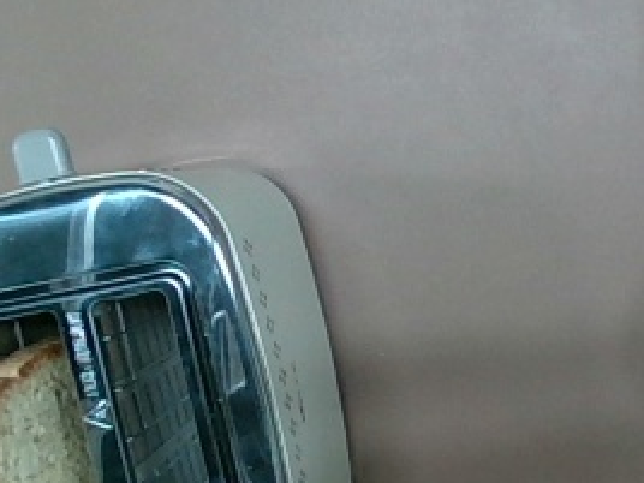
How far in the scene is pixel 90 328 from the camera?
45.0cm

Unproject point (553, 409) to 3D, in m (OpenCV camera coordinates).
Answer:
(0.152, 0.111, 0.598)

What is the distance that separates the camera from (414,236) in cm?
60.2

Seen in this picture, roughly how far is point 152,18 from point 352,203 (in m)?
0.173

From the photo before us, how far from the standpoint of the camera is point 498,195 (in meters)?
0.590

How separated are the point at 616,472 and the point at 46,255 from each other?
380mm

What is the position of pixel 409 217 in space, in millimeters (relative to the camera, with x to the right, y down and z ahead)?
(58, -16, 601)

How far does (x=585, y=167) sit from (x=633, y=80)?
63 millimetres

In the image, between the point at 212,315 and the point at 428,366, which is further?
the point at 428,366

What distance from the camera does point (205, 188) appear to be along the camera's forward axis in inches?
18.58

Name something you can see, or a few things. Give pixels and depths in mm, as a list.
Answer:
- toaster (270,347): 461 mm

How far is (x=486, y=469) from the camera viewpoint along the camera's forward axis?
61.0cm

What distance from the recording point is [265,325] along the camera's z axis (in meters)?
0.466

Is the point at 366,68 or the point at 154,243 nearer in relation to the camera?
the point at 154,243

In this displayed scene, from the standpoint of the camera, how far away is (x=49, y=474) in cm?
44.9

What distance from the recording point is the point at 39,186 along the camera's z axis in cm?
46.5

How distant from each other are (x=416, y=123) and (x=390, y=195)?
0.162 ft

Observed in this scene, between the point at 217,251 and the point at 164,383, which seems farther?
the point at 164,383
